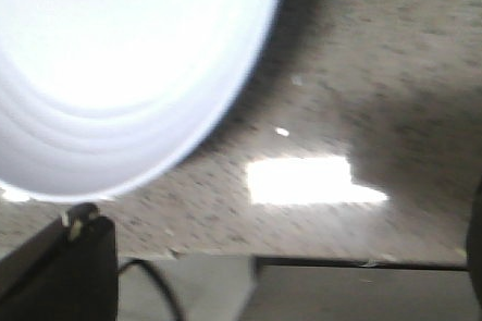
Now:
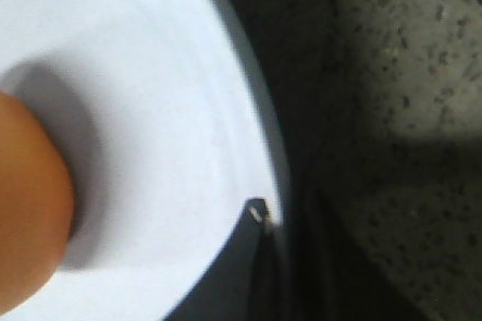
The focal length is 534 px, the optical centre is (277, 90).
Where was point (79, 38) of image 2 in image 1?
out of view
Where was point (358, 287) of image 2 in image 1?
on the gripper
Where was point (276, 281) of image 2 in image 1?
on the gripper
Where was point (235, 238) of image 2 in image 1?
on the gripper
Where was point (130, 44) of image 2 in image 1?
out of view
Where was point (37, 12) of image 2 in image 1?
out of view
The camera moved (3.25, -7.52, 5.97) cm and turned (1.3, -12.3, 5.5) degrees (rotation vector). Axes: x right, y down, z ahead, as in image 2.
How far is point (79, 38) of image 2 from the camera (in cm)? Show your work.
Same point in image 1: out of view, so can't triangulate
Estimated depth ≈ 14.9 cm
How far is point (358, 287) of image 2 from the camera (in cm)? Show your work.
Same point in image 1: it moves with the camera, so can't triangulate
Estimated depth ≈ 7.8 cm
